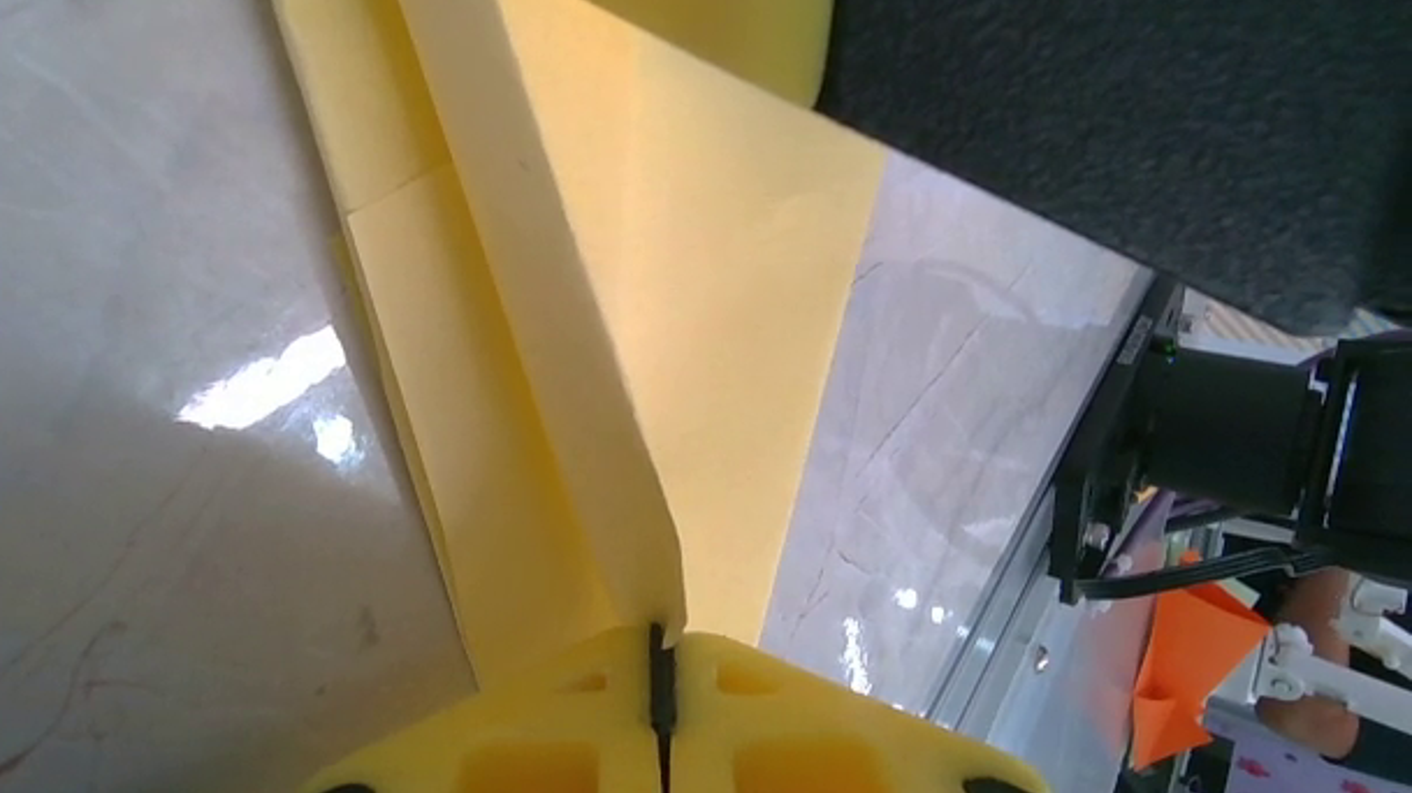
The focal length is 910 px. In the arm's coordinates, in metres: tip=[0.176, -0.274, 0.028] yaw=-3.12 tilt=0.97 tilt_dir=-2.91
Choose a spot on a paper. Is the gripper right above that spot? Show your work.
Paper: at (543, 316)
Where the gripper would land: (592, 654)
Gap right in the image ≈ -0.006 m
Gap up in the image ≈ 0.039 m
Image right, in the arm's axes = (cos(yaw), sin(yaw)) = (cos(-3.12), sin(-3.12)) = (-1.000, -0.022)
Image up, in the arm's axes = (-sin(yaw), cos(yaw)) = (0.022, -1.000)
Move = gap right × image right + gap up × image up = -0.006 × (-1.000, -0.022) + 0.039 × (0.022, -1.000) = (0.007, -0.039) m
New position = tip + move = (0.176, -0.274) + (0.007, -0.039) = (0.183, -0.313) m
Length of the move = √(0.007² + (-0.039)²) = 0.040 m
Lined up (within 0.02 m)? 0.040 ≥ 0.02, so no
